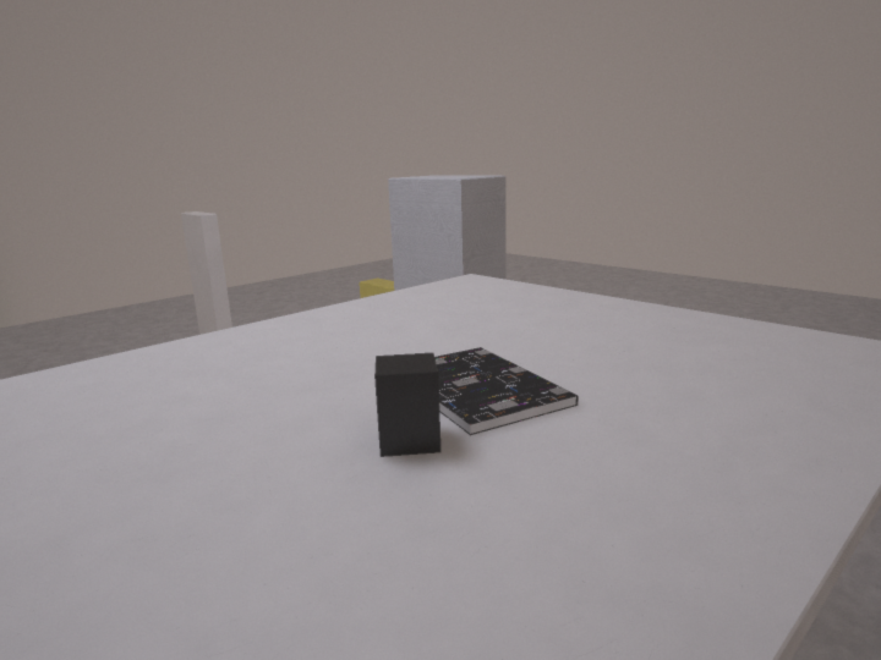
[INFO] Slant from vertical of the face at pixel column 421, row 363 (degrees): 90°
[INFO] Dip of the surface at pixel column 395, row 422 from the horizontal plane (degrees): 90°
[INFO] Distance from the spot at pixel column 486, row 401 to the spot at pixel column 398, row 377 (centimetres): 17 cm
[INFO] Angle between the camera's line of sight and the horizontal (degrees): 17°
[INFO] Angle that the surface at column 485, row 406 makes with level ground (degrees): 0°
